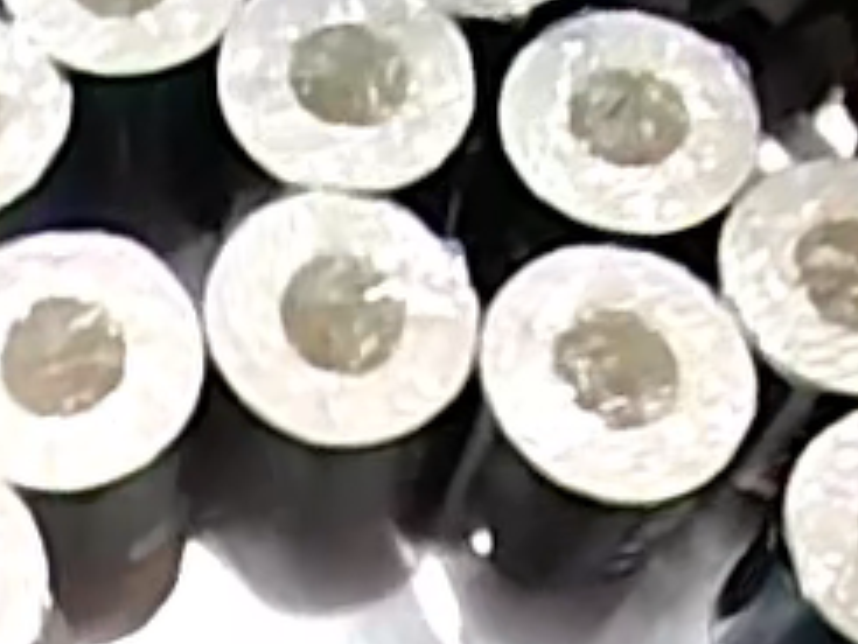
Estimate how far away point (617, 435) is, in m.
0.707
